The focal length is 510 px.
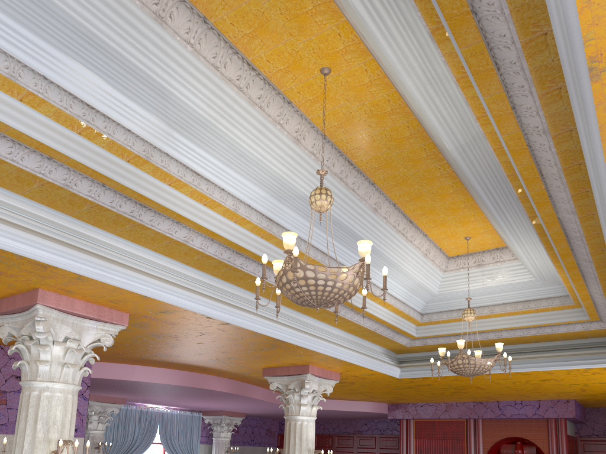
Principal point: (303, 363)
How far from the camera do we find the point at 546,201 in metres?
4.26

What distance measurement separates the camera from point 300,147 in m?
5.03

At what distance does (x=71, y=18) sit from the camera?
3.26 meters

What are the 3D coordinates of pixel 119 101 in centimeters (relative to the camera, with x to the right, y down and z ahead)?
(-142, -202, 392)

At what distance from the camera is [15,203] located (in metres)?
4.29

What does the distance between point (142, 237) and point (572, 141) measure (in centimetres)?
379

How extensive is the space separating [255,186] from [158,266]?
52.4 inches

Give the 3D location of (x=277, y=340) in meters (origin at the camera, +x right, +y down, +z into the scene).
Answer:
(-0.35, -0.31, 6.94)

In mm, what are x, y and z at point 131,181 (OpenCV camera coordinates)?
(-1451, -1538, 4293)

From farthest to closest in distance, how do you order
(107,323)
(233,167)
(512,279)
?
(512,279) > (107,323) > (233,167)

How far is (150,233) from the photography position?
195 inches

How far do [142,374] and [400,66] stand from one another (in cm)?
746

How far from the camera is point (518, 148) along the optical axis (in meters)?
3.54

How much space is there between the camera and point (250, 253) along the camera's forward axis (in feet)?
18.5

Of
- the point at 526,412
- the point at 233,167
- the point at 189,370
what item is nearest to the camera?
the point at 233,167

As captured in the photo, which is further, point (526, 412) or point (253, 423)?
point (253, 423)

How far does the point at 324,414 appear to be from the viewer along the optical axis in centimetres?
1625

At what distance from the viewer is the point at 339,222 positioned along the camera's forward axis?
6.03 m

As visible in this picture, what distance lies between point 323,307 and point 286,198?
201cm

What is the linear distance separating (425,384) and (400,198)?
525 centimetres

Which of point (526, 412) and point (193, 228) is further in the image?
point (526, 412)

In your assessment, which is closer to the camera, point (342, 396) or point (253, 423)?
point (342, 396)

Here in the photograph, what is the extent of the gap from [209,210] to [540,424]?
36.7ft
